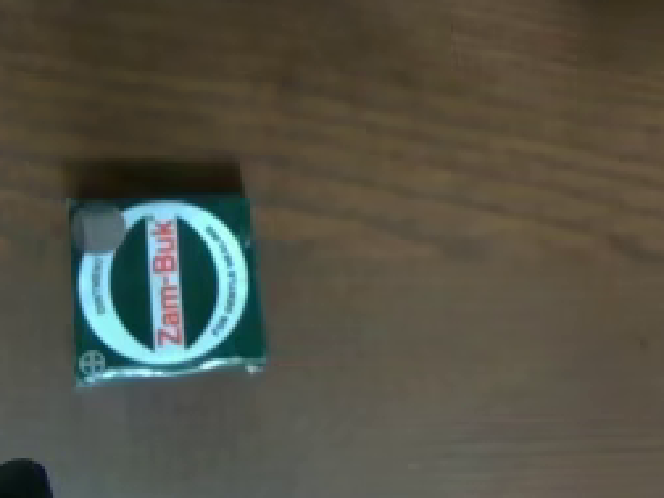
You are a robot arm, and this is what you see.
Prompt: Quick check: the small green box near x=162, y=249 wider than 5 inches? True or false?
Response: False

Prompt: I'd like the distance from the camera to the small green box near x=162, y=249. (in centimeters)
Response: 29.5

